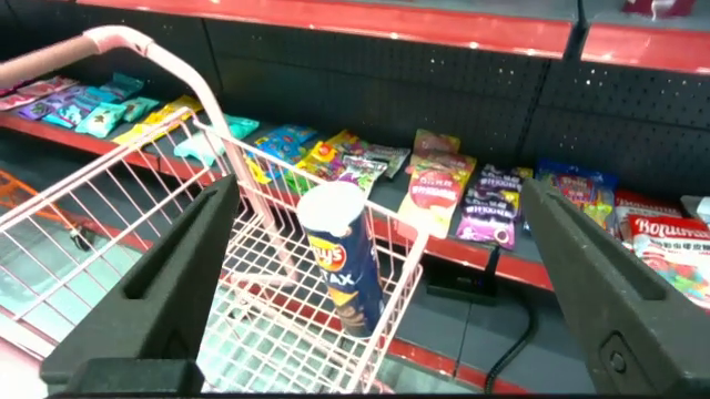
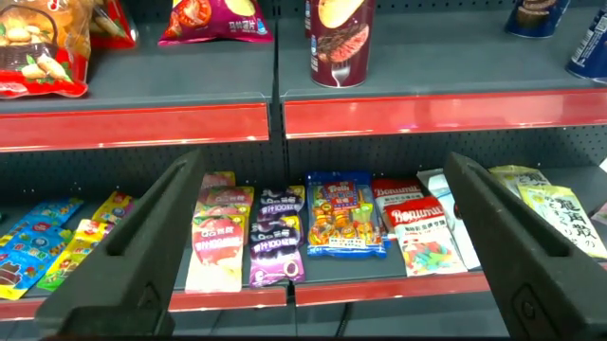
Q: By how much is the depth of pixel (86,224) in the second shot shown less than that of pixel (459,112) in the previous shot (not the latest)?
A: 0.117 meters
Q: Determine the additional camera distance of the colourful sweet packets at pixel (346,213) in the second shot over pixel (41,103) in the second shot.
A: 0.357 meters
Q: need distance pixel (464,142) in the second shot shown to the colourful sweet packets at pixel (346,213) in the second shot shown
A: 0.361 meters
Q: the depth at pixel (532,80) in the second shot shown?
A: 0.336 meters
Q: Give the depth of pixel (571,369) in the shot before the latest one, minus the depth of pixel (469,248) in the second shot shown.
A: 0.272 meters
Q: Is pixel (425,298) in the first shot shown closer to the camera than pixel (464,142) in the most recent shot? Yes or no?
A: no
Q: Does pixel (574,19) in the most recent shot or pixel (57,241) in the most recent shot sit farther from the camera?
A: pixel (57,241) in the most recent shot
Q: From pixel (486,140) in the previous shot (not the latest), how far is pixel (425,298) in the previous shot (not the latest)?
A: 0.486 meters
